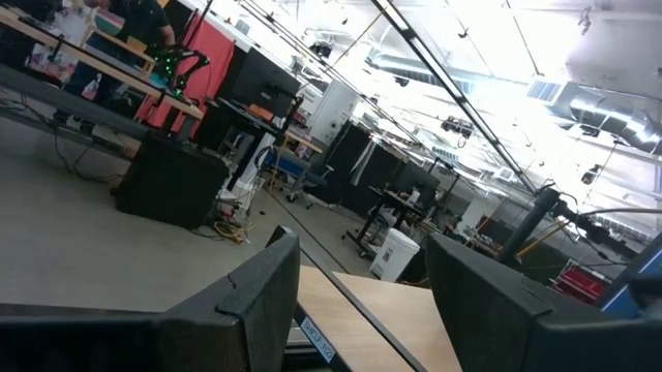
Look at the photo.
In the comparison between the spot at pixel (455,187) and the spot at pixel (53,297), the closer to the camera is the spot at pixel (53,297).
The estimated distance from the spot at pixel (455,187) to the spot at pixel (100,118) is 4.32 m.
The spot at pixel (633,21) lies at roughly 2.63 m from the camera.
